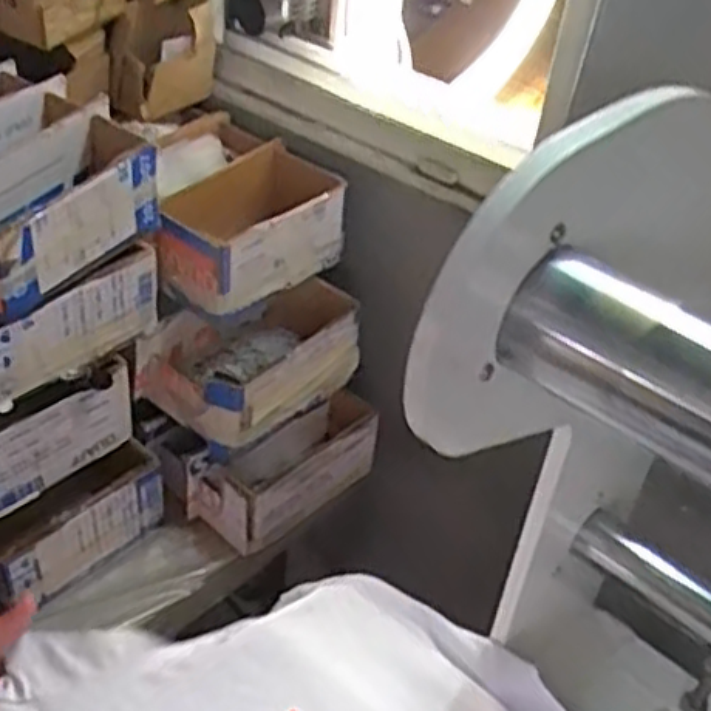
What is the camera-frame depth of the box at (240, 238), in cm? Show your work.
Edge pixels: (159, 274), (345, 181)
Physical size parallel to the image plane ≈ 17.5 cm
Apparent size = √((345 − 159)² + (274 − 181)²) = 208 px
Focal length ≈ 920 px
Distance from the camera = focal length × physical size ÷ apparent size = 920 × 17.5 ÷ 208 = 77.4 cm
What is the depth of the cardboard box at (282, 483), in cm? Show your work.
Edge pixels: (195, 517), (376, 412)
Physical size parallel to the image plane ≈ 18.0 cm
Apparent size = √((376 − 195)² + (517 − 412)²) = 209 px
Distance from the camera = focal length × physical size ÷ apparent size = 920 × 18.0 ÷ 209 = 79.2 cm
